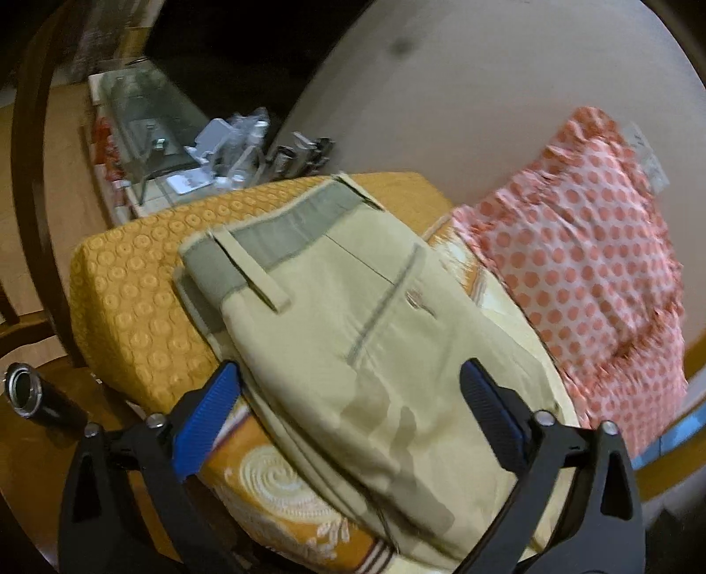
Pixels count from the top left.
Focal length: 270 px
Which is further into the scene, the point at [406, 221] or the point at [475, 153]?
point at [475, 153]
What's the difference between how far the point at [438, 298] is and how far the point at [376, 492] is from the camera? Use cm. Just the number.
8.4
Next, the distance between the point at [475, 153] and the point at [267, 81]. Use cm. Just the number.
49.8
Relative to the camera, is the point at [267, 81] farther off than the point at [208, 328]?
Yes
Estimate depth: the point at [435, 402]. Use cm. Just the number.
13.9
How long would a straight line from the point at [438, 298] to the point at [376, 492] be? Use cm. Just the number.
13.2
